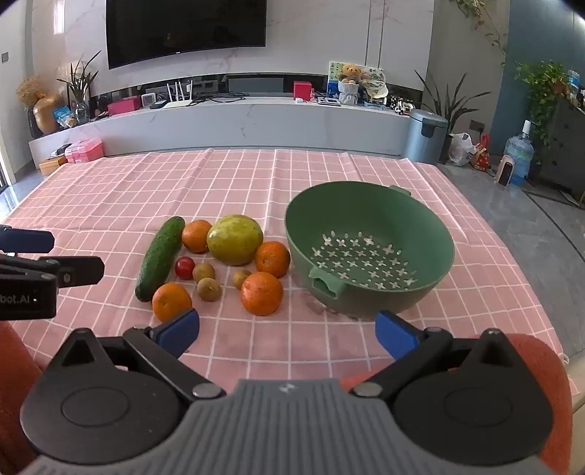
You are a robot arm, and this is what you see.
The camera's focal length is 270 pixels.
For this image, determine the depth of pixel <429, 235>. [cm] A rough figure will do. ~31 centimeters
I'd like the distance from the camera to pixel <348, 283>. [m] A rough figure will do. ~0.21 meters
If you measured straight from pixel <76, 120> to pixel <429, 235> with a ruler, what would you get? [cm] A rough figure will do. ~246 centimeters
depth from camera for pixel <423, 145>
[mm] ~1389 millimeters
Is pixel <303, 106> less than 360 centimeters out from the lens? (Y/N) Y
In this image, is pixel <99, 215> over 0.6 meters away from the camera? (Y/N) N
